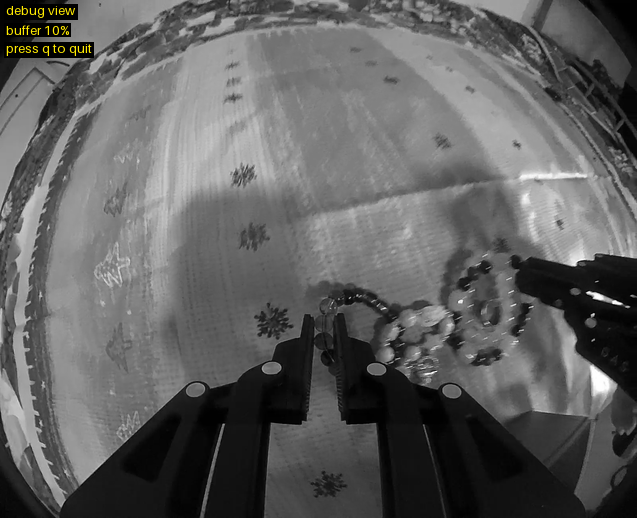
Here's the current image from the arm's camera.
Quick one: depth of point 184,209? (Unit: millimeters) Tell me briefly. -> Along the camera's viewing axis, point 184,209 is 167 millimeters out.
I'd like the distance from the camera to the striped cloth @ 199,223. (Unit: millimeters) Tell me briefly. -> The striped cloth @ 199,223 appears at a camera distance of 164 millimeters.
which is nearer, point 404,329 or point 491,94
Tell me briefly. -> For point 404,329 versus point 491,94, closer to the camera is point 404,329.
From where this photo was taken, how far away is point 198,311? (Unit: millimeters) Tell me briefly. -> The range from the camera to point 198,311 is 144 millimeters.
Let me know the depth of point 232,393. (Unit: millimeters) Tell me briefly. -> The depth of point 232,393 is 66 millimeters.
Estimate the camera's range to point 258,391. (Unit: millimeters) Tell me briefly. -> Along the camera's viewing axis, point 258,391 is 68 millimeters out.
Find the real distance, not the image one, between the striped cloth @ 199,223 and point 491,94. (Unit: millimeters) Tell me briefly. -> The 3D distance between the striped cloth @ 199,223 and point 491,94 comes to 464 millimeters.
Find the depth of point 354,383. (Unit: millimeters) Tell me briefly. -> The camera sees point 354,383 at a depth of 75 millimeters.
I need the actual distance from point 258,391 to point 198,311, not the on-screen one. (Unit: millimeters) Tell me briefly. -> Measured in 3D, the distance from point 258,391 to point 198,311 is 98 millimeters.
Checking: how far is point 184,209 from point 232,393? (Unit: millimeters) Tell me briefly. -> Between point 184,209 and point 232,393, the distance is 153 millimeters.
